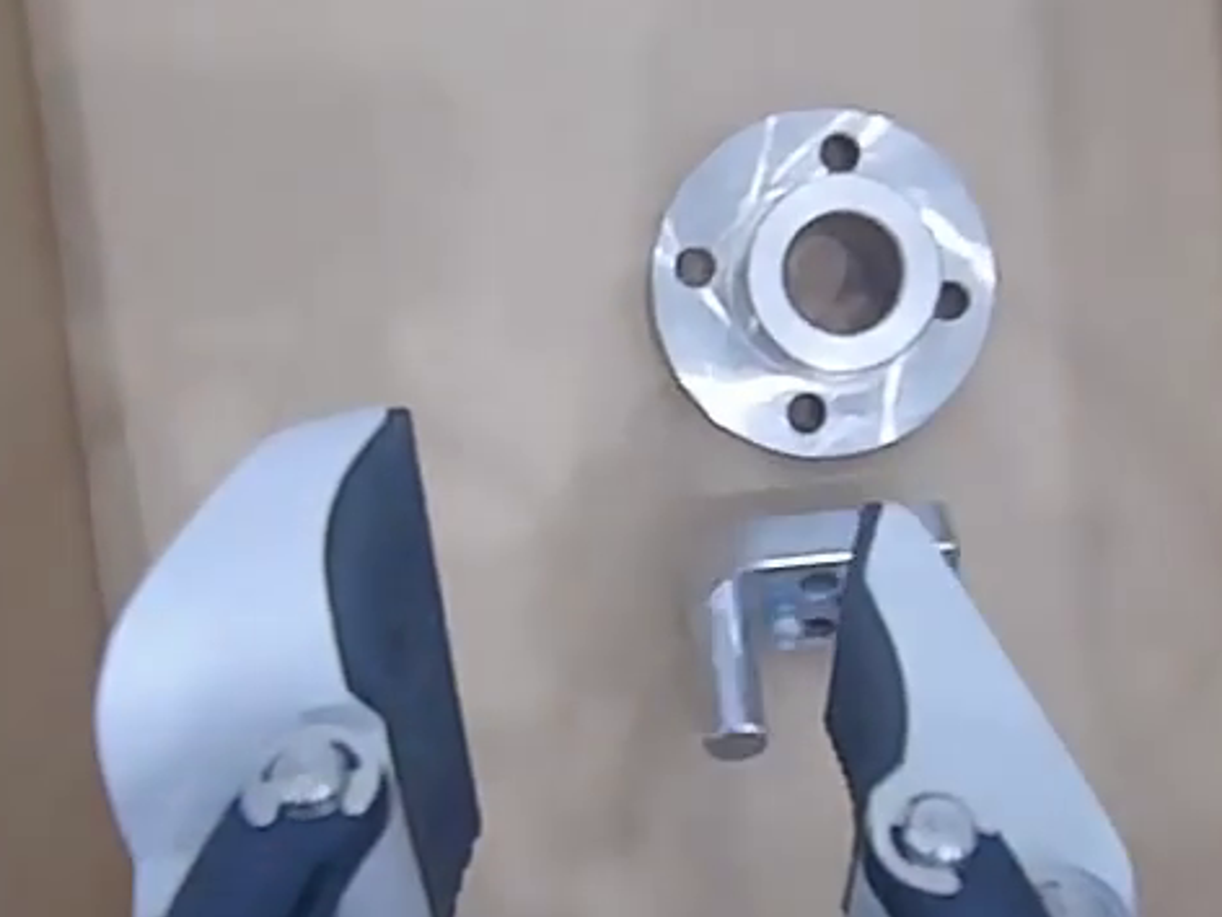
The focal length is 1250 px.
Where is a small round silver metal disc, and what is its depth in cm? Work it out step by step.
Pixel: (824, 255)
Endpoints: (700, 404), (944, 161)
Apparent size = sqrt((944 - 700)^2 + (404 - 161)^2) = 344 px
Real size: about 5.5 cm
Distance from the camera = focal length * real size / apparent size = 1250 * 5.5 / 344 = 20.0 cm
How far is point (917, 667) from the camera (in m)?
0.104
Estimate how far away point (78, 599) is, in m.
0.195
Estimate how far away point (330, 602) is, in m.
0.103
